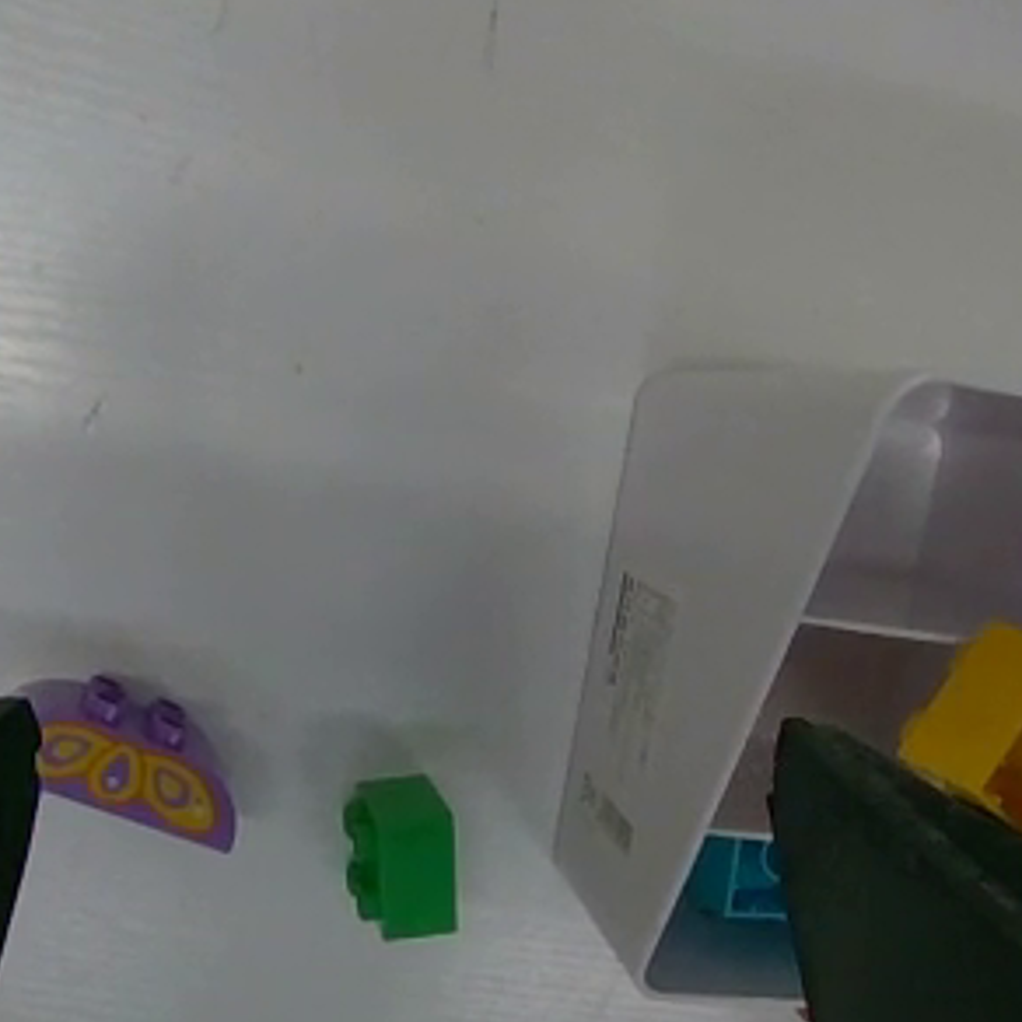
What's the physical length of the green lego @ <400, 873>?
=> 39 millimetres
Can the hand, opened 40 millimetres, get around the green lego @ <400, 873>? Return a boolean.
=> true
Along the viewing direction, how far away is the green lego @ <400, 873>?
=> 337 millimetres
